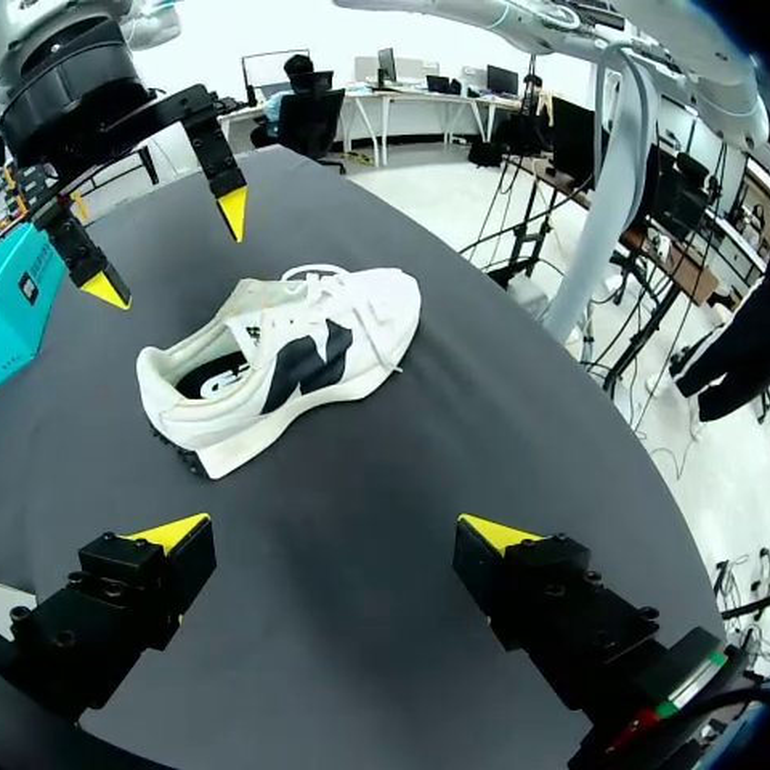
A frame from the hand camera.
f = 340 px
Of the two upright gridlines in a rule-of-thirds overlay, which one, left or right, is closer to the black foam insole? left
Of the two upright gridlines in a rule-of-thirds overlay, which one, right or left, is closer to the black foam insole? left
